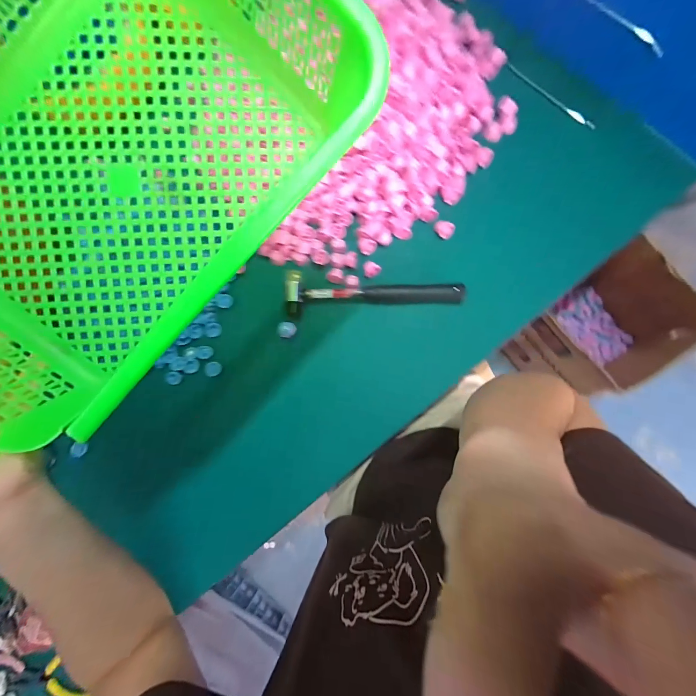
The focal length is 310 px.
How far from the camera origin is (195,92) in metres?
0.254

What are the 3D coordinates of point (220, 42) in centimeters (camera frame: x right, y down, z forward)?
(-10.1, -24.3, 24.9)

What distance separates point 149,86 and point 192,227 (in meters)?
0.109

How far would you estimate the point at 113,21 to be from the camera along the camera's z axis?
9.53 inches

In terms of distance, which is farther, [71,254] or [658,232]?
[658,232]

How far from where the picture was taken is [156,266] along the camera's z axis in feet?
0.877

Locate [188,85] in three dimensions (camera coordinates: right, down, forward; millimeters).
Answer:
(-128, -211, 252)

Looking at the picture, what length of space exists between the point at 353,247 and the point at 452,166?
17.0 cm

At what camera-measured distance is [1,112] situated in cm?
24.1

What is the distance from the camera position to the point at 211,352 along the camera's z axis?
439 mm

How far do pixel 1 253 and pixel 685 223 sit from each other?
62.75 inches

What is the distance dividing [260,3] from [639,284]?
1.062m

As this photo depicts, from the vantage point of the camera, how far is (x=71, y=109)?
0.248m

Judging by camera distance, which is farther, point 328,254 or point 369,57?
point 328,254

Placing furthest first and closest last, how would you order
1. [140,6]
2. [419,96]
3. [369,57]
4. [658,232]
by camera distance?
[658,232], [419,96], [140,6], [369,57]

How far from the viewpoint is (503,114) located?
17.06 inches

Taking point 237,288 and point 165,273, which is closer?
point 165,273

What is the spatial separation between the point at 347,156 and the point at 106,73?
255mm

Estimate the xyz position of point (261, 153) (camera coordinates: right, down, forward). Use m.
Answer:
(-0.073, -0.163, 0.264)

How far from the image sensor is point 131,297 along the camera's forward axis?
10.62 inches

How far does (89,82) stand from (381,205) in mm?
308

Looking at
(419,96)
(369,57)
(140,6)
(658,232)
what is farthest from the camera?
(658,232)

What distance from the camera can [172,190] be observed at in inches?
10.23
